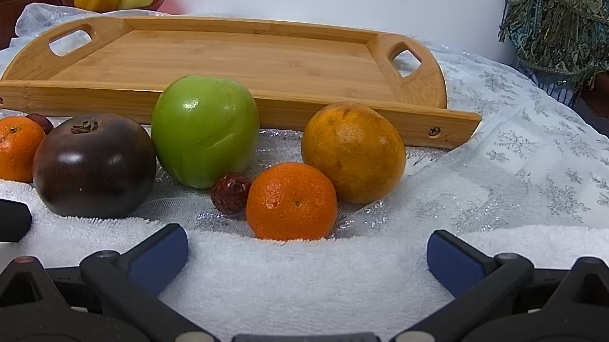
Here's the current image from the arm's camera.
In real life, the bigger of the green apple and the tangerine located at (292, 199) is the green apple.
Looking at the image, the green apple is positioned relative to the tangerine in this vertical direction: up.
